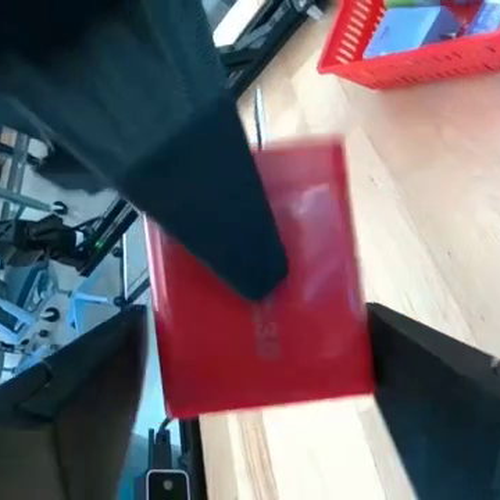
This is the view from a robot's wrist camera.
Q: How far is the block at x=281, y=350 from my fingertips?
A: Approximately 2.0 cm.
